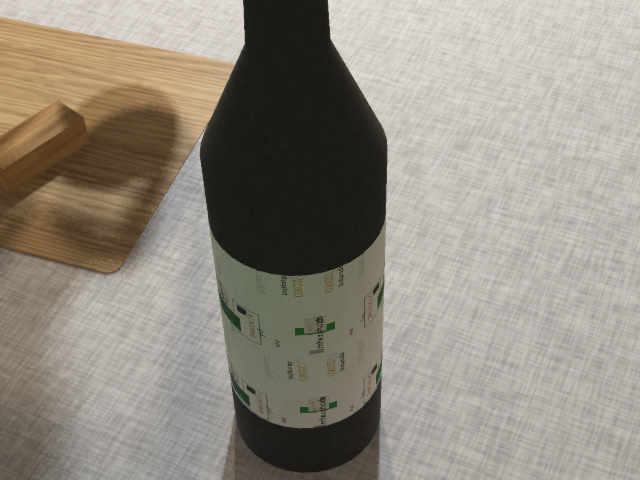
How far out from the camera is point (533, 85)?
0.771 m

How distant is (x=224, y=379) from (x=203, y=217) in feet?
0.404

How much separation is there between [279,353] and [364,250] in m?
0.066

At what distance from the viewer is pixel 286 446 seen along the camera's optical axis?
554mm

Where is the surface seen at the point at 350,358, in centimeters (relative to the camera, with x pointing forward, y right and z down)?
(51.1, 1.4, 5.3)

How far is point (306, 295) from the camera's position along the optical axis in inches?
18.44

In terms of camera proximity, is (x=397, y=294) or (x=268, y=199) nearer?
(x=268, y=199)

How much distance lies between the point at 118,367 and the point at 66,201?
0.136 metres

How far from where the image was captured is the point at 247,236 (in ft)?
1.474

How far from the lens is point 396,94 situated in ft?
2.518

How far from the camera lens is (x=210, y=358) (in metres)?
0.619

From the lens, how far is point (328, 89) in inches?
16.50

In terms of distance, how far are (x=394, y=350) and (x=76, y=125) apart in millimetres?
259

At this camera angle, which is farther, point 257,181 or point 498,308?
point 498,308

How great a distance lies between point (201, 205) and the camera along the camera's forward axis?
0.700 meters

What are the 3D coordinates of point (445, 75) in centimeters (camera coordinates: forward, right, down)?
(78.0, 8.6, -11.3)

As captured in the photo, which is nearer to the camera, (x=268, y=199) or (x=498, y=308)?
(x=268, y=199)
